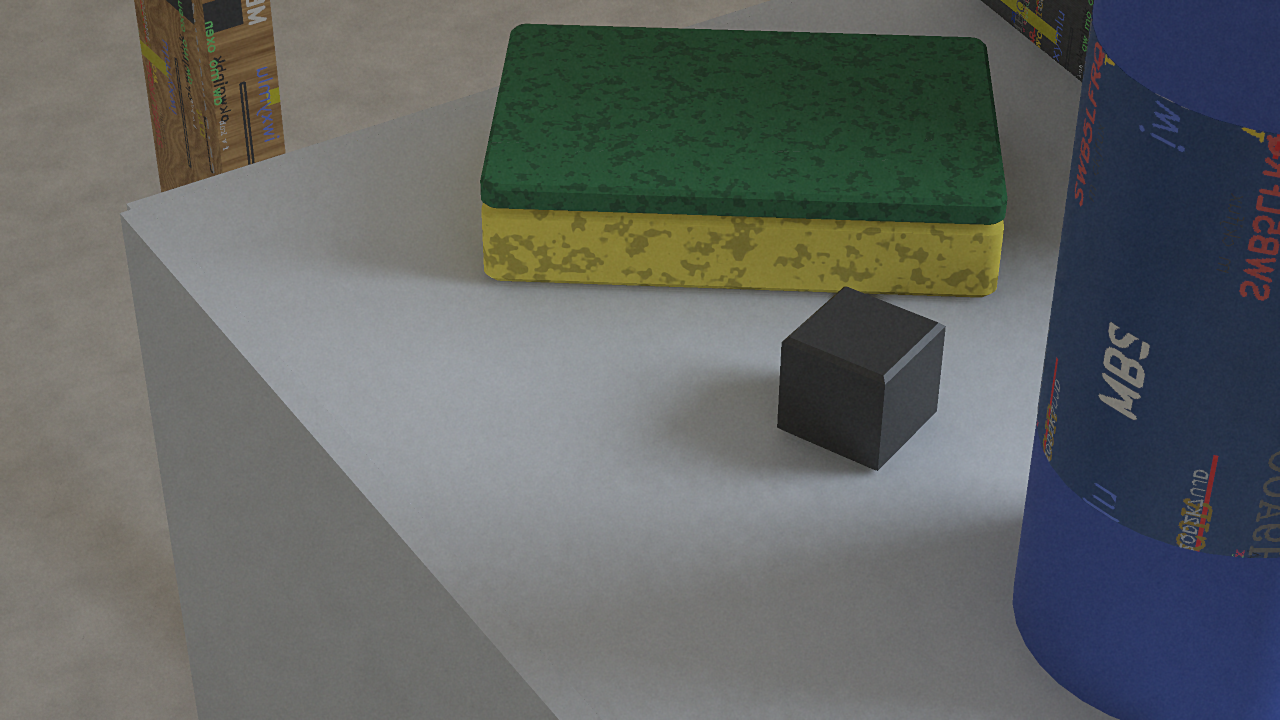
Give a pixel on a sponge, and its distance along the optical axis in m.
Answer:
[744,161], 0.476 m

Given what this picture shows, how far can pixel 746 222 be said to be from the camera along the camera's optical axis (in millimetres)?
470

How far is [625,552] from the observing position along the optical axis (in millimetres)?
415

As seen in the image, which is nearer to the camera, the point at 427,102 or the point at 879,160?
the point at 879,160

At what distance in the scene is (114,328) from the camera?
2565 millimetres

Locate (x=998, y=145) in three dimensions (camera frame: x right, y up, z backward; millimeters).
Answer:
(75, 45, -482)

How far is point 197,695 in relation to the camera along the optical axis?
589 millimetres

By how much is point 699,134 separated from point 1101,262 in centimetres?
15.6

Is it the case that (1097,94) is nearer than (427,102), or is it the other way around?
(1097,94)

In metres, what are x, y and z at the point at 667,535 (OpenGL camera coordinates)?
(0.005, -0.032, -0.419)

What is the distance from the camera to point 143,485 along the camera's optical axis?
234.7cm

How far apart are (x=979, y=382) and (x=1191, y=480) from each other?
0.11m

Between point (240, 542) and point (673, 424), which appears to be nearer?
point (673, 424)

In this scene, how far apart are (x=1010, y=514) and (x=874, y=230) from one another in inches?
2.91

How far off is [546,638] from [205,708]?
215mm

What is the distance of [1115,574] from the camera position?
0.37 metres

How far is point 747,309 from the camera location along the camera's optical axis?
0.48 metres

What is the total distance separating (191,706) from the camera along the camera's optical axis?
82.51 inches
